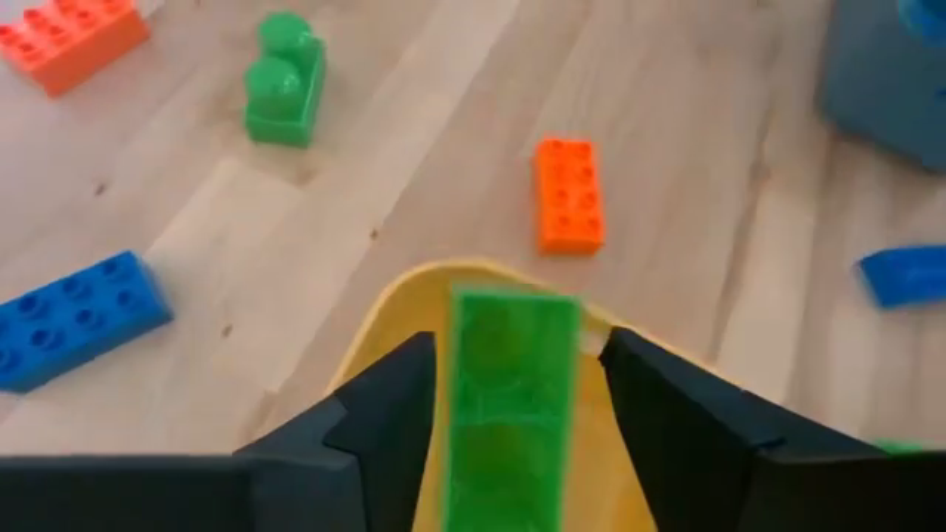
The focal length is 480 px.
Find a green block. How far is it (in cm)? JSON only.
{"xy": [284, 80], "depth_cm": 23.9}
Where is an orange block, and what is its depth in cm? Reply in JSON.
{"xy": [566, 169], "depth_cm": 26.3}
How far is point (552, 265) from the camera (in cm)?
25.8
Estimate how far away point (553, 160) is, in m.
0.265
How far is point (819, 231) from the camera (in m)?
0.301
